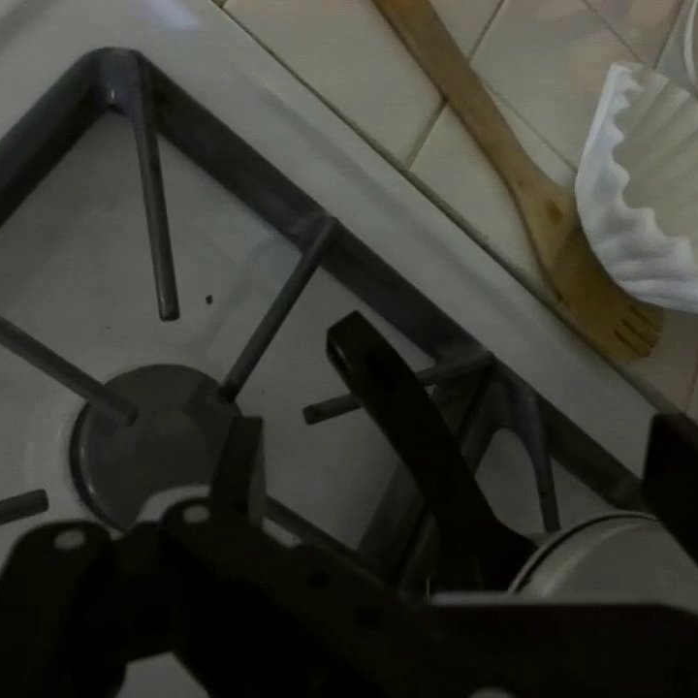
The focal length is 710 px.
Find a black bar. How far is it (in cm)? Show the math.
Location: (310, 260)
Opposite edges: (227, 399), (332, 218)
Size in pixels = √((332 − 227)² + (399 − 218)²) = 209 px
Physical size ≈ 9.2 cm
Distance = focal length × physical size / size in pixels = 710 × 9.2 / 209 = 31.3 cm
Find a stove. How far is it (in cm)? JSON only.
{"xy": [86, 316], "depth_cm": 27.7}
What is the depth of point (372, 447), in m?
0.333
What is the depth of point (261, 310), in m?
0.316
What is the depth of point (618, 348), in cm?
38.8
